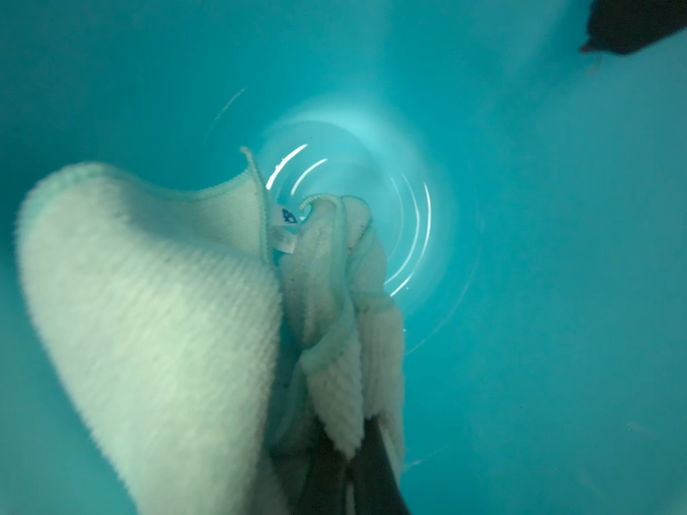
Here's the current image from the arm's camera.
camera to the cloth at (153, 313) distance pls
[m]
I'd say 0.056 m.
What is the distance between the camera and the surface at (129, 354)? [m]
Approximately 0.057 m.
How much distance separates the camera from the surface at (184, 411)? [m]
It's roughly 0.056 m from the lens.
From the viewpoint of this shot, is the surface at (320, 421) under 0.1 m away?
yes
